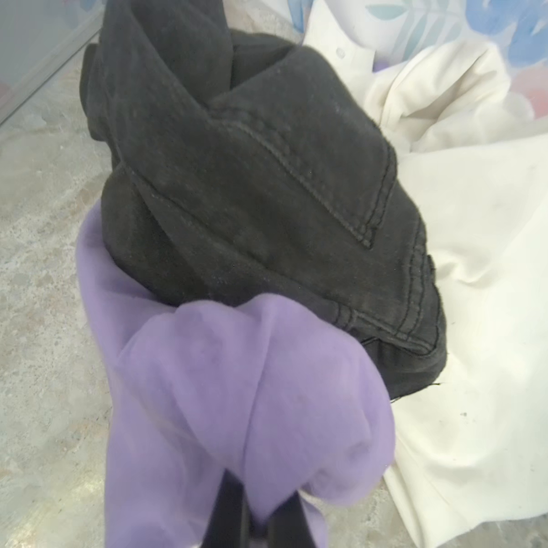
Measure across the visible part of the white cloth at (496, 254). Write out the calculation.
Actual size ≈ 37.6 cm
Edges: (457, 42), (544, 512)
Size in the image = √((544 - 457)² + (512 - 42)²) = 478 px
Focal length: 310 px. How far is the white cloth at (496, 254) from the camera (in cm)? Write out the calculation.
Distance = focal length · actual size / size in the image = 310 · 37.6 / 478 = 24.4 cm
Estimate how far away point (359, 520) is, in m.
0.25
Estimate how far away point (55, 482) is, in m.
0.21
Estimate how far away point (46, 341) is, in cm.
22.9
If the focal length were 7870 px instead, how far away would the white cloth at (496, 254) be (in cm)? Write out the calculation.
Distance = focal length · actual size / size in the image = 7870 · 37.6 / 478 = 619.1 cm
